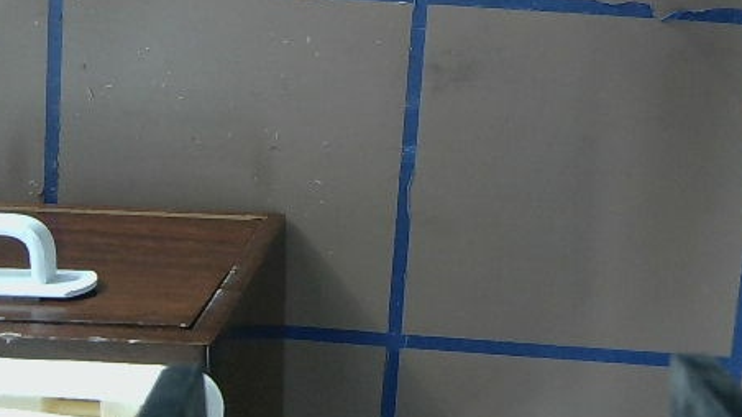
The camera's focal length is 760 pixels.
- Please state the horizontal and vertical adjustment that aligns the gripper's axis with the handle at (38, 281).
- left by 7.2 in and down by 2.1 in
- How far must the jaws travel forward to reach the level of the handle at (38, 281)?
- 8.4 in
